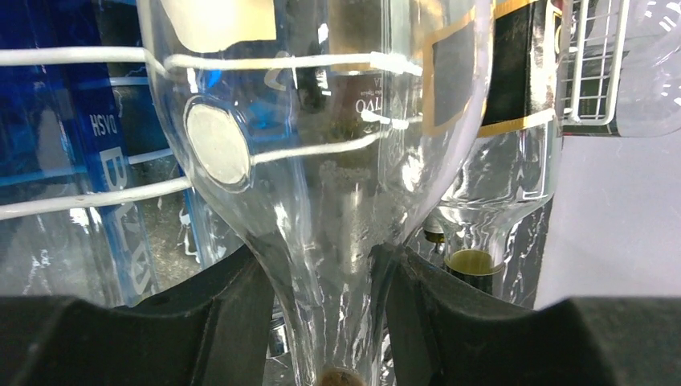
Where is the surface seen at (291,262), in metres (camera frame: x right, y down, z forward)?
(-0.013, 0.020, 0.107)

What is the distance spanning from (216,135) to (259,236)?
0.108 ft

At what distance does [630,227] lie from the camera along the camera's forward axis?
1.621 feet

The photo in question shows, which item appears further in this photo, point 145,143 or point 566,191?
point 566,191

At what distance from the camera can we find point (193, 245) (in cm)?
23.3

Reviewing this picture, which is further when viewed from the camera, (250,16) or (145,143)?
(145,143)

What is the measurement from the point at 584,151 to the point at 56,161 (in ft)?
2.143

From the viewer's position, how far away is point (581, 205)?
1.772ft

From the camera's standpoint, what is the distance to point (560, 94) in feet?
0.411

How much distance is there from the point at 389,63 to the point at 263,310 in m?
0.084

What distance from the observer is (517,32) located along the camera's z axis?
115mm

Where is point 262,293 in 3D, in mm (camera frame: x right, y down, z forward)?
(-22, 30, 108)

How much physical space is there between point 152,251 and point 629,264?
610mm

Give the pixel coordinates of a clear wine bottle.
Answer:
(321, 121)

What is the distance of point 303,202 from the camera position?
10.3 cm

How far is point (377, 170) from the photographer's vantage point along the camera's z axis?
0.104 m

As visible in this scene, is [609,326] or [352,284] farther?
[352,284]

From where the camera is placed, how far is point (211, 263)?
0.780ft
